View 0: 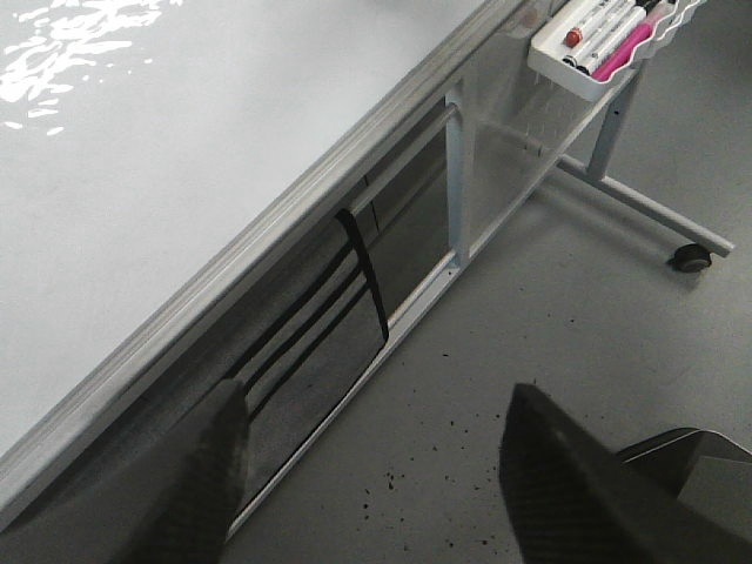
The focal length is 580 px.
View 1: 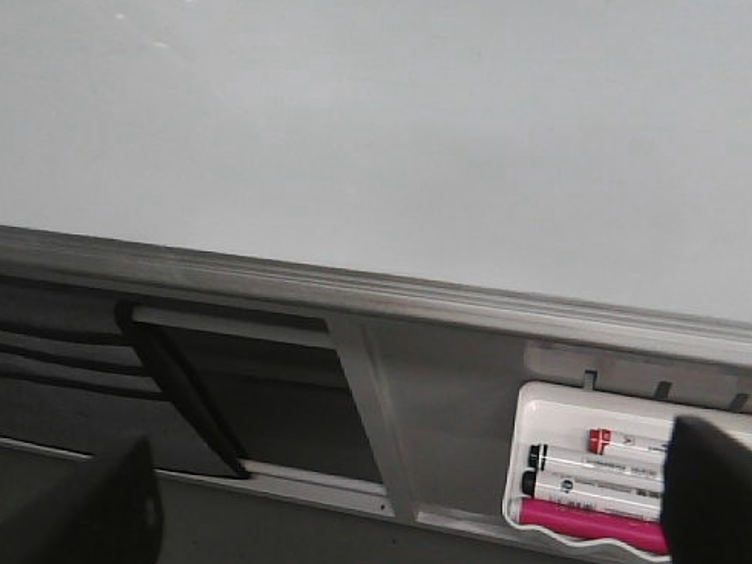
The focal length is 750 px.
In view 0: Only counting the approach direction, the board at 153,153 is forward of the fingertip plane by nineteen centimetres.
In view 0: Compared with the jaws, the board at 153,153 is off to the left.
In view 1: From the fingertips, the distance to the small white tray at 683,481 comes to four centimetres.
